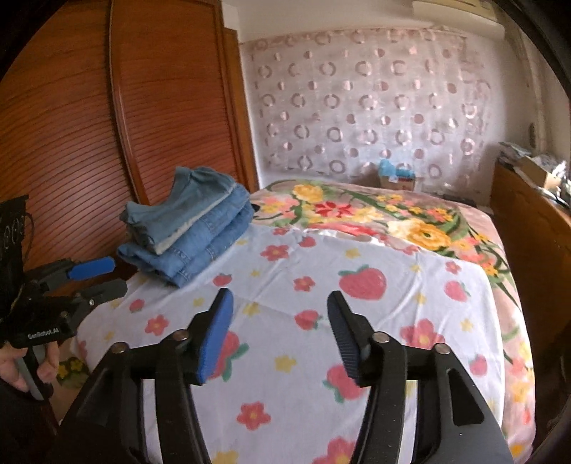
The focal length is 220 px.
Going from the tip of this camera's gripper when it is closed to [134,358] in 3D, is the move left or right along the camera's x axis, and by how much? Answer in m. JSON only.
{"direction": "left", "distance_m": 0.057}

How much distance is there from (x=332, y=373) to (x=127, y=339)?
0.307 m

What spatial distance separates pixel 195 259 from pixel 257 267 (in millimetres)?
114

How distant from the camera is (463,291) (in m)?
0.260

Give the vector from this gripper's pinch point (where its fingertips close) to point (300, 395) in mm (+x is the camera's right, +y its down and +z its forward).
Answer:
(21, 135, 63)

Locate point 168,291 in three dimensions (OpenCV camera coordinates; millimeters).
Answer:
(-202, 98, 353)

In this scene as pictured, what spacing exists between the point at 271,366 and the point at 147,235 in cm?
26.9

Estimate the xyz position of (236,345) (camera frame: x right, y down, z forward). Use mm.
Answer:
(-56, 141, 258)

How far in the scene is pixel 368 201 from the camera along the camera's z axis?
1161mm

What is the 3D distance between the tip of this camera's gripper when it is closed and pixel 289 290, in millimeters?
211

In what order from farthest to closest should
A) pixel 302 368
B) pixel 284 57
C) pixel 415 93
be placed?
pixel 284 57 > pixel 415 93 > pixel 302 368

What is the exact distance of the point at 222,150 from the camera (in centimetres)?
117.3

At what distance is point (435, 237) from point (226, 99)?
1.322 meters

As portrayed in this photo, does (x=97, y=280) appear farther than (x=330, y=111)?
No

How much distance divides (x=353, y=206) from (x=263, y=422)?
1117 mm

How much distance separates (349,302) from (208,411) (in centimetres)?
23.8

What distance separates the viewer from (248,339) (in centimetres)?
26.4

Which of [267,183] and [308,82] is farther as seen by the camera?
[267,183]

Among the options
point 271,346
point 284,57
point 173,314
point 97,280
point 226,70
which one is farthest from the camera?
point 284,57

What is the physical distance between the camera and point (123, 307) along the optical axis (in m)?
0.319

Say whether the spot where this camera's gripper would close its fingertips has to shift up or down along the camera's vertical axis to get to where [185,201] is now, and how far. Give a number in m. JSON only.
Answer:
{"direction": "up", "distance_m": 0.106}

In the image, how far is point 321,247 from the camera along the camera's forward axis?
418 millimetres

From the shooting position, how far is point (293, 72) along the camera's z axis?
1.621 m

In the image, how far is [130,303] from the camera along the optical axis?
32.8 centimetres

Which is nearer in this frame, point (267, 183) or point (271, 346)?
point (271, 346)

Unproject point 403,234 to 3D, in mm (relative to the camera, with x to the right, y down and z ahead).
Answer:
(555, -11, 876)

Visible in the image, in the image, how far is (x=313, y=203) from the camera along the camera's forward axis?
48.20 inches
